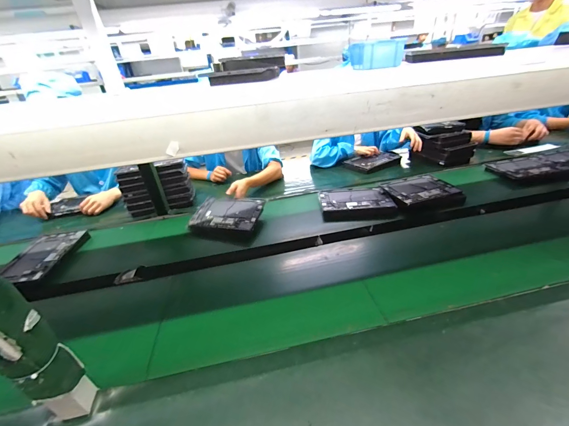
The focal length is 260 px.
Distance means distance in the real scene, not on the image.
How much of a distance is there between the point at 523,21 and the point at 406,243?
232.0 cm

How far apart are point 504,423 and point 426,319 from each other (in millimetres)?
181

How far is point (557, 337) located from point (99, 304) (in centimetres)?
110.6

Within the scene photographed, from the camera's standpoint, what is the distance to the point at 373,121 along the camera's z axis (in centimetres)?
31.6

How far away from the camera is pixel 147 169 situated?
914 millimetres

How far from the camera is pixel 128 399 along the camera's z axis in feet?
1.491

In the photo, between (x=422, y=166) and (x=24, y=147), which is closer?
(x=24, y=147)

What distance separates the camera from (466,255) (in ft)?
2.314

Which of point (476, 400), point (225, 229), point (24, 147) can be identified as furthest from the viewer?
point (225, 229)

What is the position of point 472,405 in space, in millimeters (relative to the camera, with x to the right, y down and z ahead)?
(309, 315, 423)

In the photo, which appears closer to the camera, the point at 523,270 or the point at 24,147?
the point at 24,147

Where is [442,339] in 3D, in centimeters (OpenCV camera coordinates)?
(30.8, 24.8, 50.3)

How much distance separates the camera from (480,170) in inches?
42.82

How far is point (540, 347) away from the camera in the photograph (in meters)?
0.475

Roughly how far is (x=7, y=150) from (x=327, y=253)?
0.666 m

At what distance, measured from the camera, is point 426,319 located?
21.44 inches

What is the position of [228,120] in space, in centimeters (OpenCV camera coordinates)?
(-6.2, -10.2, 28.1)

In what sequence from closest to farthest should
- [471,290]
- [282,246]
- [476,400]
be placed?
[476,400]
[471,290]
[282,246]

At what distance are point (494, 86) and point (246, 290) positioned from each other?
851mm

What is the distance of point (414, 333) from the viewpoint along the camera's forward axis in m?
0.524

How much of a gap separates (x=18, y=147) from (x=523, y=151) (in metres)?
1.709

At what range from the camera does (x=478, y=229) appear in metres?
0.802

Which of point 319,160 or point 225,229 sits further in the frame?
point 319,160
